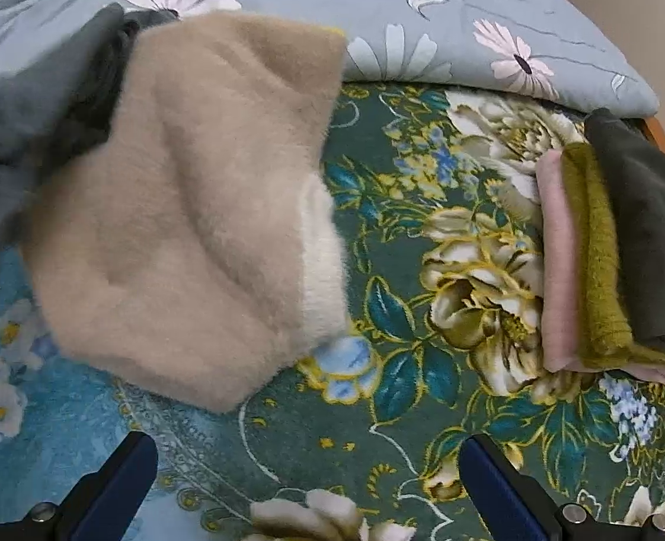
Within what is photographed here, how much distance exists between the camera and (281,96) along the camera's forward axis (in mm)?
278

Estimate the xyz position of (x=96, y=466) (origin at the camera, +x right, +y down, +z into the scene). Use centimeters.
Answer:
(-20.3, 16.3, 23.3)

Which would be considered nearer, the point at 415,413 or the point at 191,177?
the point at 191,177

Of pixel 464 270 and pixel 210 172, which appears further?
pixel 464 270

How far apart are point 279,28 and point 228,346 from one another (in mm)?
259

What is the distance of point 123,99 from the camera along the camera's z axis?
0.220 metres

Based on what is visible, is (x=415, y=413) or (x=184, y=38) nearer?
(x=184, y=38)

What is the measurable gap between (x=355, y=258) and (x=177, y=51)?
0.755 feet

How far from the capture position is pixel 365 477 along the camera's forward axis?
260 millimetres

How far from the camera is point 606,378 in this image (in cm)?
31.9

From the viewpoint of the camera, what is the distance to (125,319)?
21.5cm

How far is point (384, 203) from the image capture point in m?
0.348

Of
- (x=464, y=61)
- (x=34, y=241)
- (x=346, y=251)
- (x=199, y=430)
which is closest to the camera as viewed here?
(x=34, y=241)

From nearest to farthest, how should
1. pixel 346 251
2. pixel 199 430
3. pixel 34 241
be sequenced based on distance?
pixel 34 241 → pixel 199 430 → pixel 346 251

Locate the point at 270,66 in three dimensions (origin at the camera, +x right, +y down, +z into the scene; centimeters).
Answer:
(-4.7, -17.1, 26.7)

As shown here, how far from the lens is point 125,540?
0.212 metres

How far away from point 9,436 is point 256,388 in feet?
0.884

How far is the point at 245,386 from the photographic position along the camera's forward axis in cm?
24.9

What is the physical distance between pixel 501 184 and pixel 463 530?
14.14 inches

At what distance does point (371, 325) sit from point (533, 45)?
516 mm

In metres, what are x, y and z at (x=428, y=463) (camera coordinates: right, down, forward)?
(0.084, 0.159, 0.269)

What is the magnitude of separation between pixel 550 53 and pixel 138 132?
0.592 meters

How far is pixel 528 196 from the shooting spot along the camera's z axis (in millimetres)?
385
